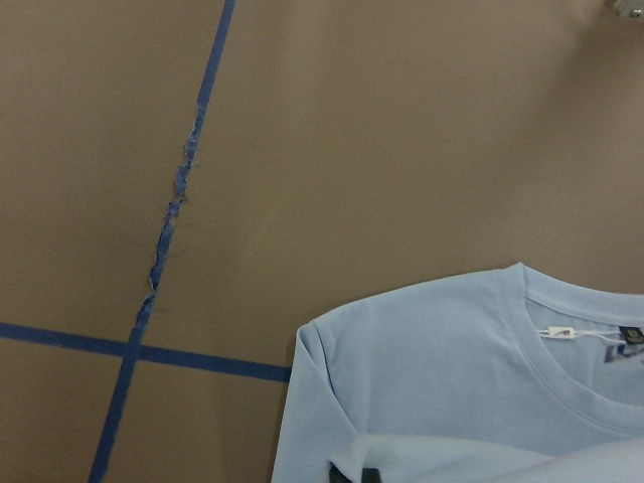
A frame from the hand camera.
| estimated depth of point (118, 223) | 35.7 centimetres |
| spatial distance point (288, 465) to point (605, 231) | 29.9 centimetres |
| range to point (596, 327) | 34.6 centimetres |
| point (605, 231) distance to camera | 37.3 centimetres |
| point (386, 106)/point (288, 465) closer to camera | point (288, 465) |
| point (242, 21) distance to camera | 42.8 centimetres |
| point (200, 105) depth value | 39.6 centimetres |
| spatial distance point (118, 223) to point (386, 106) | 24.0 centimetres |
